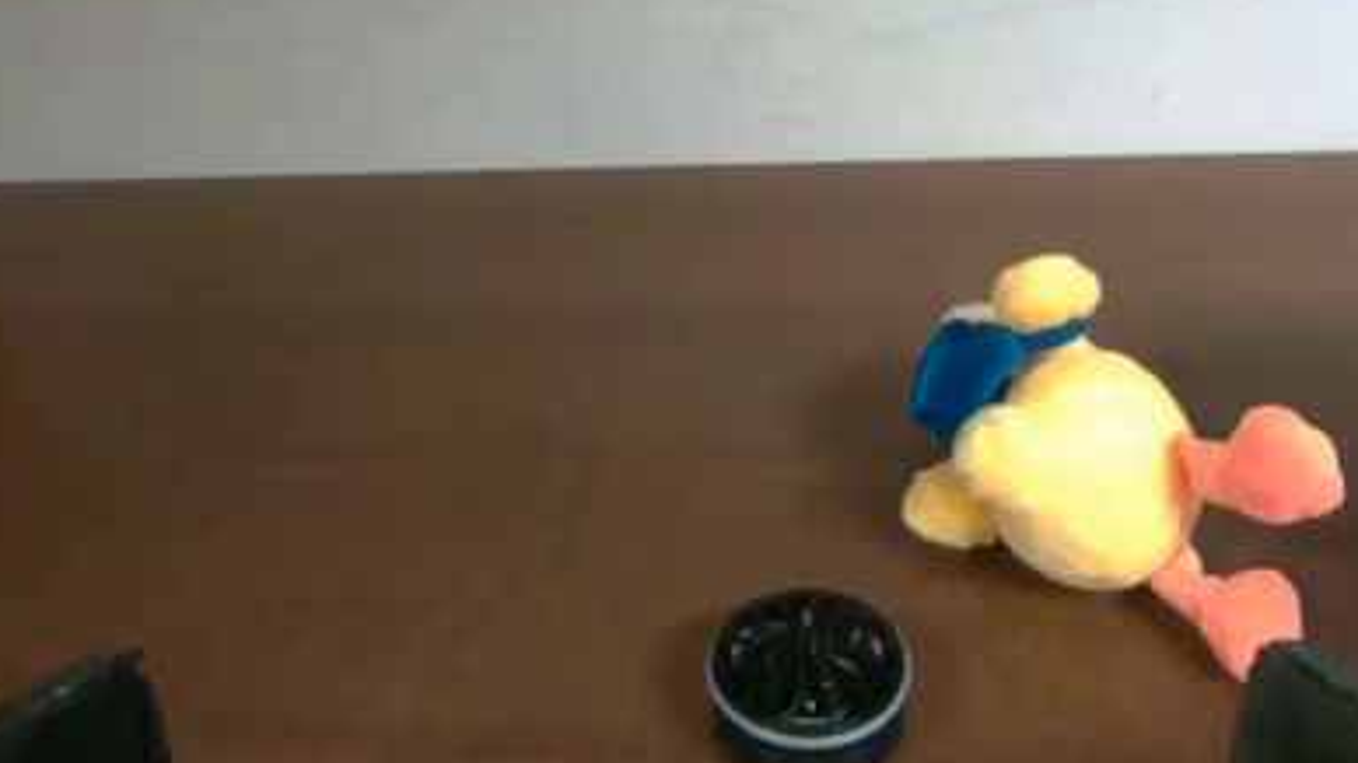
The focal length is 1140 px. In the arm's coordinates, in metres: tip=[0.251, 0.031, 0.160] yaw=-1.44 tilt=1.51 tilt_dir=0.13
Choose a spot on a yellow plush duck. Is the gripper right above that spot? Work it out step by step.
Yellow plush duck: pixel (1079, 477)
Going straight down, the gripper lands: below the picture
Gap right in the picture ≈ 0.093 m
Gap up in the picture ≈ 0.176 m
Picture right, in the arm's axes = (cos(yaw), sin(yaw)) = (cos(-1.44), sin(-1.44)) = (0.130, -0.991)
Picture up, in the arm's axes = (-sin(yaw), cos(yaw)) = (0.991, 0.130)
Move = gap right × picture right + gap up × picture up = 0.093 × (0.130, -0.991) + 0.176 × (0.991, 0.130) = (0.187, -0.069) m
New position = tip + move = (0.251, 0.031) + (0.187, -0.069) = (0.438, -0.038) m
Distance to move = √(0.187² + (-0.069)²) = 0.199 m
Lined up (within 0.02 m)? 0.199 ≥ 0.02, so no
